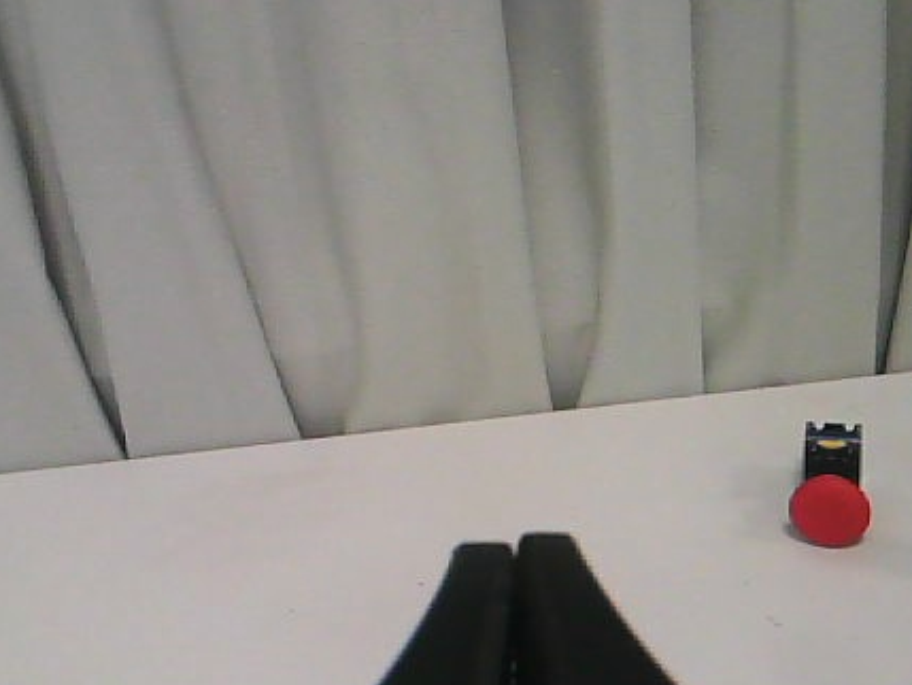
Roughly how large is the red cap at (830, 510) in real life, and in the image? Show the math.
Real span ≈ 3.8 cm
Endpoints: (789, 510), (870, 510)
Span in pixels = 870 - 789 = 81 px
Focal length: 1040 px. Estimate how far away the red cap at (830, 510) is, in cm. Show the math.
Distance = focal length · real span / span in pixels = 1040 · 3.8 / 81 = 48.8 cm
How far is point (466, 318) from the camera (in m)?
0.651
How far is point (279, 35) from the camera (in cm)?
57.3
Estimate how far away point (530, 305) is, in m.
0.650
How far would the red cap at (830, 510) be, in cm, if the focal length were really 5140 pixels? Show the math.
Distance = focal length · real span / span in pixels = 5140 · 3.8 / 81 = 241.1 cm
